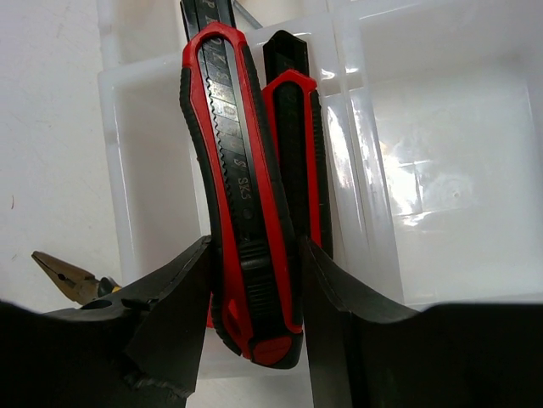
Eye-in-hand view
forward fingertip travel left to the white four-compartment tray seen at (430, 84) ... 11.1 centimeters.
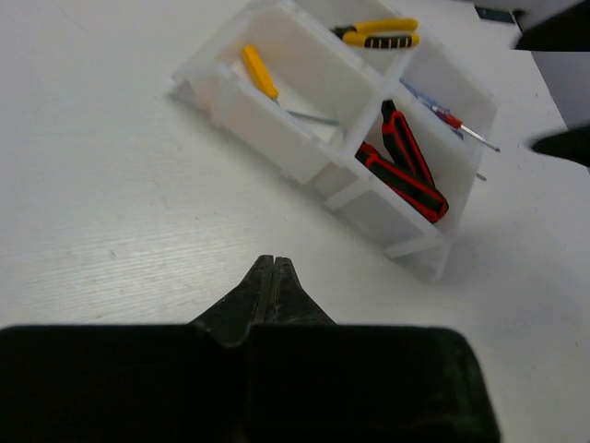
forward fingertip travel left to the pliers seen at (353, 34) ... 34.7 centimeters.
